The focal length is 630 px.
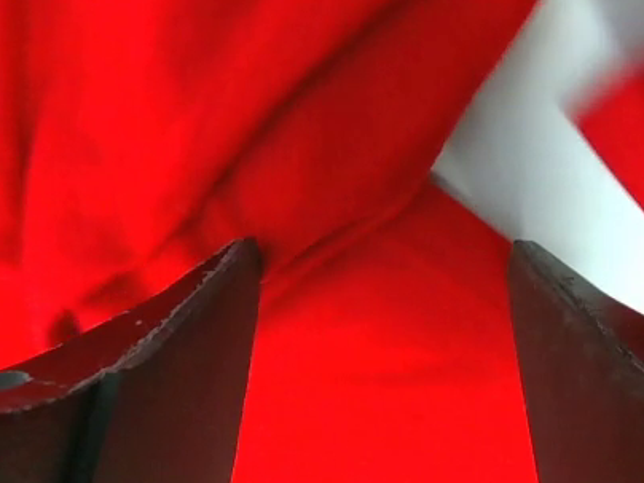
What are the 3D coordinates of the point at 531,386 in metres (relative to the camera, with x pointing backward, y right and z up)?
(-0.121, 0.042, -0.029)

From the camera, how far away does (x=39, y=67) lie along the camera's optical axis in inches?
6.83

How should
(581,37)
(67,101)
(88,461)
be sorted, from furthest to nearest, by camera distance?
(67,101), (581,37), (88,461)

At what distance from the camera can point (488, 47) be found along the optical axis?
13.9 centimetres

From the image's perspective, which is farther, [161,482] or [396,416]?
[396,416]

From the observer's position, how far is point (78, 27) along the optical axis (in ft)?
0.546

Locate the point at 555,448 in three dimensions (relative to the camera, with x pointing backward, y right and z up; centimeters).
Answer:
(-10.5, 4.1, -3.7)

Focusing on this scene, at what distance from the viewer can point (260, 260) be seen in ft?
0.536

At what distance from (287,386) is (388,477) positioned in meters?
0.041

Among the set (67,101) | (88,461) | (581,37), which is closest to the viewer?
(88,461)

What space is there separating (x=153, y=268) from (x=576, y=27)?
0.411ft

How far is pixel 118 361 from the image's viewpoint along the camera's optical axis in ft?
0.289

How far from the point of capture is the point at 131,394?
86 millimetres

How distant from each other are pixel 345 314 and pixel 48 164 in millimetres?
92

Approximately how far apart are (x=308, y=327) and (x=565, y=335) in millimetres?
84

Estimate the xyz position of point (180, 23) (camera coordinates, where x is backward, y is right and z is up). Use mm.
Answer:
(-157, -34, 53)

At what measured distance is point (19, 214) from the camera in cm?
18.9

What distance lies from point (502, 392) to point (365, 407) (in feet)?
0.129

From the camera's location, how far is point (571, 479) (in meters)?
0.098

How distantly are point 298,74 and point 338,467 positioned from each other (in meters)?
0.114

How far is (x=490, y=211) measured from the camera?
14.9 centimetres

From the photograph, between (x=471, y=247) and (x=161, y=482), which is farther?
(x=471, y=247)

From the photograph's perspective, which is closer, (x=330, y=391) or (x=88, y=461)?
(x=88, y=461)
